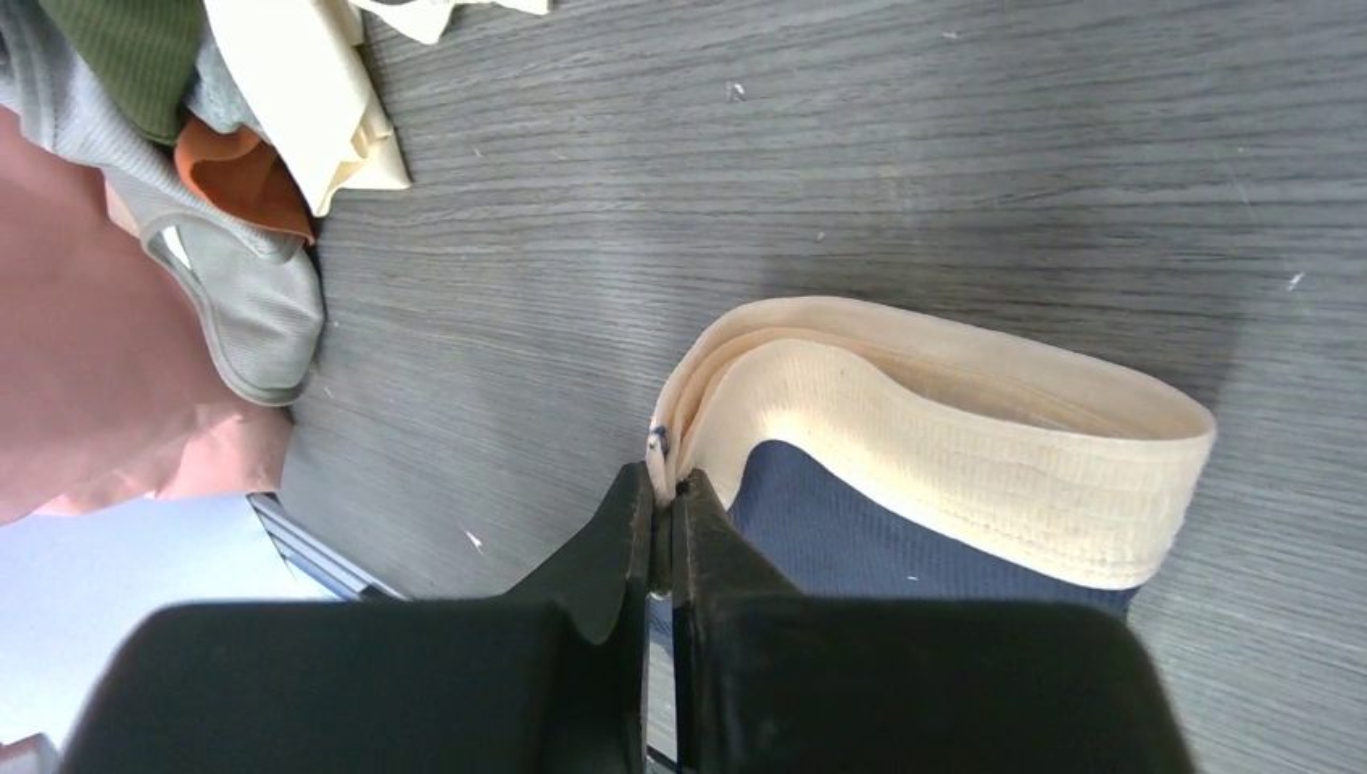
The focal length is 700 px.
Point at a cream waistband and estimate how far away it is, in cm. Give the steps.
Pixel: (1027, 447)
Opposite edges: (666, 383), (1194, 487)
Size in the image = √((1194 − 666)² + (487 − 383)²) = 538 px
Real size ≈ 9.6 cm
Distance = focal length × real size / size in the image = 700 × 9.6 / 538 = 12.5 cm
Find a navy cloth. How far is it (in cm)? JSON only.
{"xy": [847, 549], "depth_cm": 16.5}
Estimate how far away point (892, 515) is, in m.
0.152
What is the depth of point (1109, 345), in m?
0.126
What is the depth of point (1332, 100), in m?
0.094
